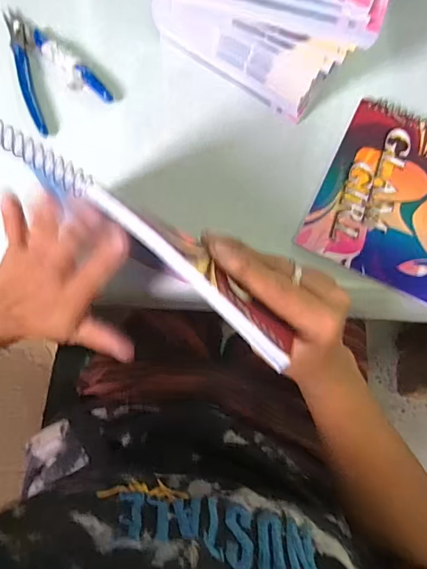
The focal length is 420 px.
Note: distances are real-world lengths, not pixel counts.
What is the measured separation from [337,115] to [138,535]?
0.365 metres

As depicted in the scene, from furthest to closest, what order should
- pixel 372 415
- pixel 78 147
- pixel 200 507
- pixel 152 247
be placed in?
1. pixel 78 147
2. pixel 372 415
3. pixel 200 507
4. pixel 152 247

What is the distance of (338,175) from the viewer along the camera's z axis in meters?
0.378

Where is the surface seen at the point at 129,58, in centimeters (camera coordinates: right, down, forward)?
(-7.6, -20.2, 38.8)

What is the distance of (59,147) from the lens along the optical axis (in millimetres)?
367

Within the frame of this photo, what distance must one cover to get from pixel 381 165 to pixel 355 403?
209 mm

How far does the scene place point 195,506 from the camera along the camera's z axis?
0.269m

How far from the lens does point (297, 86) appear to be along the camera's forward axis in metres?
0.351

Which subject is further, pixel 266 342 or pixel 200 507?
pixel 200 507

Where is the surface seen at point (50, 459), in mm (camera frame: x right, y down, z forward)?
(-177, 191, 436)

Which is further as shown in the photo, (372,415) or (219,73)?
(219,73)

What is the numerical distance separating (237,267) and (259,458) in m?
0.259

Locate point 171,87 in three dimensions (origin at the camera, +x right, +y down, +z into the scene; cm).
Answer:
(-3.8, -17.6, 38.8)

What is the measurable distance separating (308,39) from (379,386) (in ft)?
3.410

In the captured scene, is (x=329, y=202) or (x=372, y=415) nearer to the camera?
(x=372, y=415)

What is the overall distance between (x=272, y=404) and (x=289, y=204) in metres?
0.206

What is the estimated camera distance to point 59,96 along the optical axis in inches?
14.68

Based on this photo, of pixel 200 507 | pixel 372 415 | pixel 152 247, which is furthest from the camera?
pixel 372 415

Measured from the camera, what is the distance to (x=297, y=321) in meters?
0.244

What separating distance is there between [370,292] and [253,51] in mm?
215

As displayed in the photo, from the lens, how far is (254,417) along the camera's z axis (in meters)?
0.438

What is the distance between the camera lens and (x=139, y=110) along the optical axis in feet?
1.254

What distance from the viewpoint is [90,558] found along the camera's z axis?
21.2 cm
